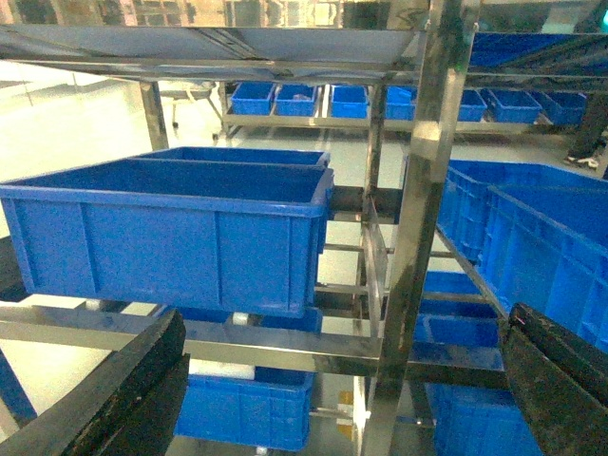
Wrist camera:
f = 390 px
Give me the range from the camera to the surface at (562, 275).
46.5 centimetres

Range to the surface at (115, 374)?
7.5 centimetres

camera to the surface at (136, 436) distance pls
7.8 centimetres

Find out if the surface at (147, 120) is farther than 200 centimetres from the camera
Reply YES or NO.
NO

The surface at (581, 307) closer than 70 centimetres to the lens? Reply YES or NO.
YES

